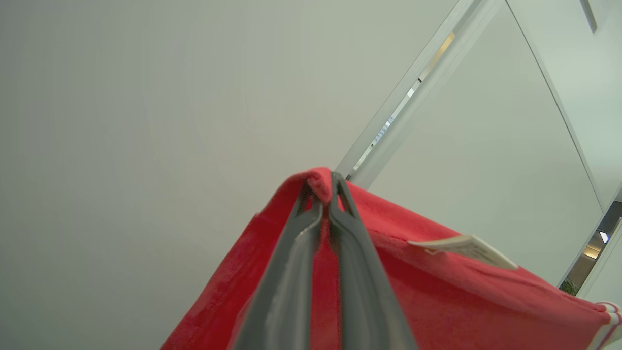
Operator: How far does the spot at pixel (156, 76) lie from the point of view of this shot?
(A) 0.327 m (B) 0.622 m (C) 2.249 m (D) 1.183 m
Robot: A
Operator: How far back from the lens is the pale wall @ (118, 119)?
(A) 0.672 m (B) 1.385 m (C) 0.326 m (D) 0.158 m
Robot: C
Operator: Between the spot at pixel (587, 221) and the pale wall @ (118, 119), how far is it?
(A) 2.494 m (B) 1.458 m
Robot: B
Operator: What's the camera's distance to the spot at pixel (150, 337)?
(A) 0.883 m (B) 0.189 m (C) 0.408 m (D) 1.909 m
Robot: C
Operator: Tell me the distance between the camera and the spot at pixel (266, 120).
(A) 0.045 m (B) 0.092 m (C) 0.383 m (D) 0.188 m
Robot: C
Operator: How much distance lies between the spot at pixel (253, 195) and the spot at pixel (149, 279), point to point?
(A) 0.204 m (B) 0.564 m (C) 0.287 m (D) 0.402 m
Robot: A
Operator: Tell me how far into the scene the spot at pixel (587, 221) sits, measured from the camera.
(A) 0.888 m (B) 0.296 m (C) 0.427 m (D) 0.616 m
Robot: A
